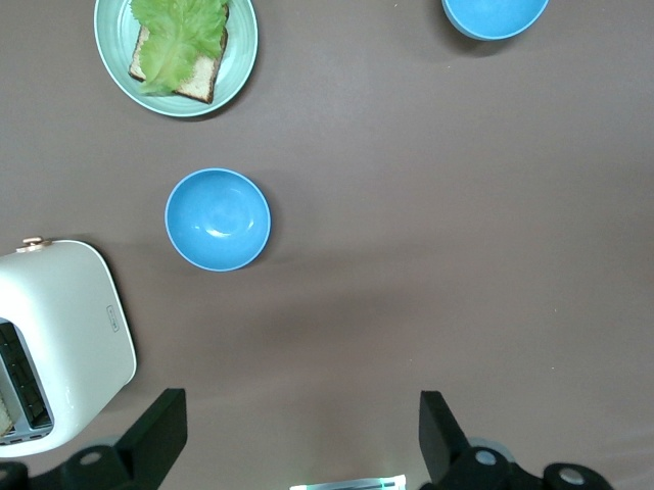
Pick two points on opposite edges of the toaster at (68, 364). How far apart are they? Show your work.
Actual size ≈ 25.5 cm
Opposite edges: (68, 240), (68, 441)
Apparent size = 441 - 240 = 201 px
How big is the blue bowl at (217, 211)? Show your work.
Actual size ≈ 13.4 cm
Opposite edges: (166, 219), (270, 219)
Apparent size = 270 - 166 = 104 px
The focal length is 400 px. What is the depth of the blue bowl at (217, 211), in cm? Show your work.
Distance = focal length · actual size / apparent size = 400 · 13.4 / 104 = 51.5 cm
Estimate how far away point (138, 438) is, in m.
0.115
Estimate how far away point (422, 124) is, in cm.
54.3
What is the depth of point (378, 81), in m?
0.530
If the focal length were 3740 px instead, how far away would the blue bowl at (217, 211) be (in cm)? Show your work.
Distance = focal length · actual size / apparent size = 3740 · 13.4 / 104 = 481.9 cm
